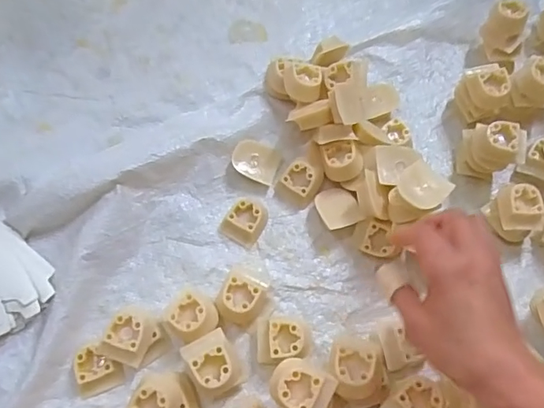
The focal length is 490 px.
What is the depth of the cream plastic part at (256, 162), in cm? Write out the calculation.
Edges: (232, 153), (277, 169)
Real size ~ 4.8 cm
Size in the image = sqrt((277 - 232)**2 + (169 - 153)**2) = 48 px
Distance = focal length * real size / size in the image = 490 * 4.8 / 48 = 49.0 cm
